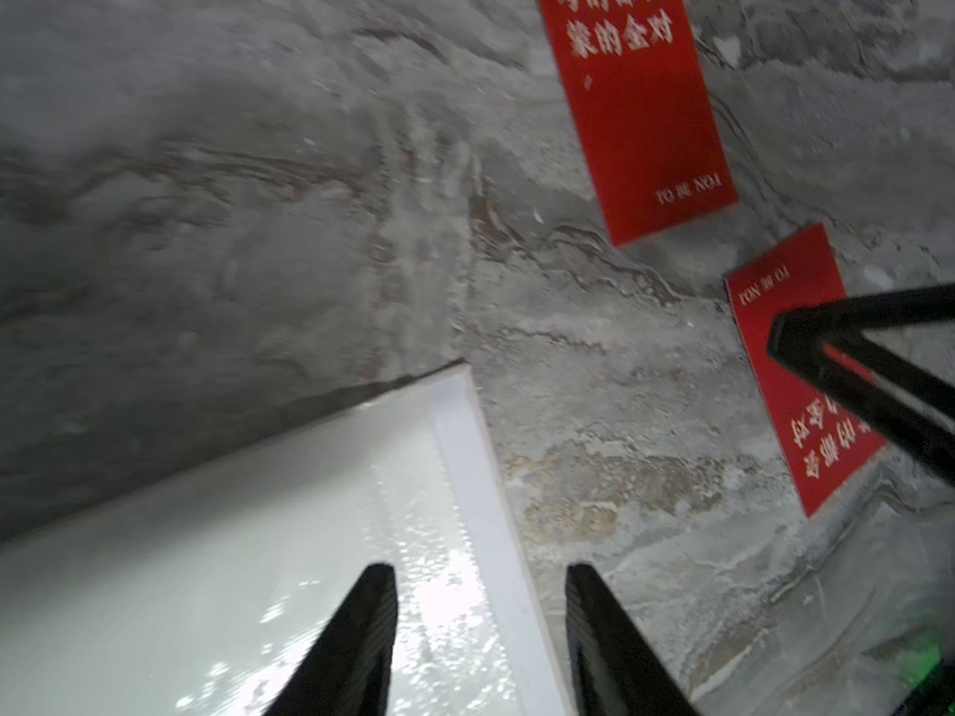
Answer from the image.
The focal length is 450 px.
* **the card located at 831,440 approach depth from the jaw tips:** 160 millimeters.
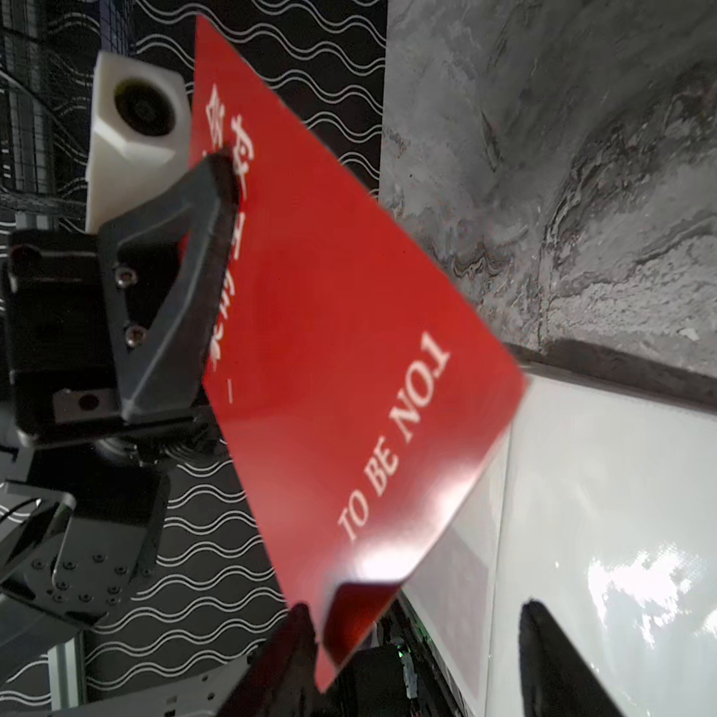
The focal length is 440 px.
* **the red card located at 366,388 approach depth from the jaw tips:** 10 millimeters.
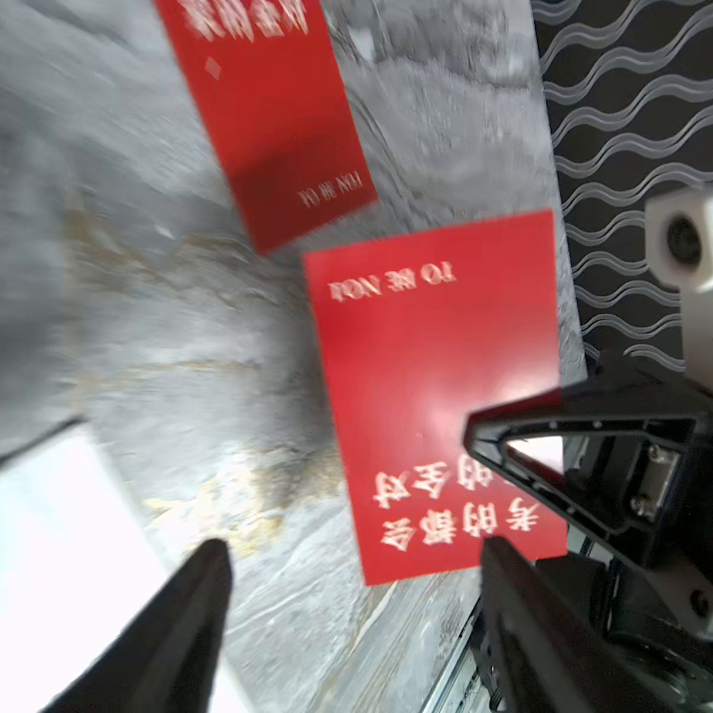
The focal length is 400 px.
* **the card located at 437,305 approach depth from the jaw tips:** 83 millimeters.
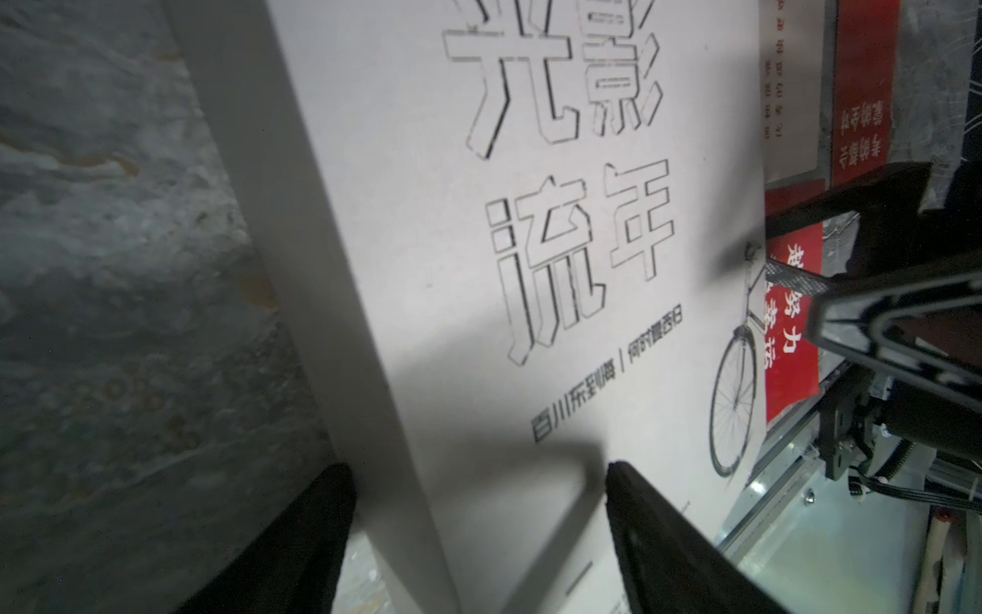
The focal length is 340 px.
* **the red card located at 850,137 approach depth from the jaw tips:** 200 millimeters.
